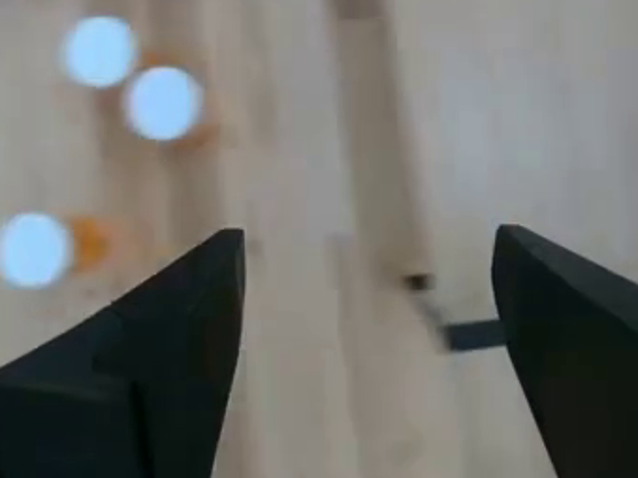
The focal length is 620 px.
In gripper-forward terms, how far away is the white cap at pixel [162, 106] from the tips? No need to be exact.
10 in.

What side-to-side motion aligns the claw with the white cap at pixel [162, 106]? No need to be exact.
4 in to the left.

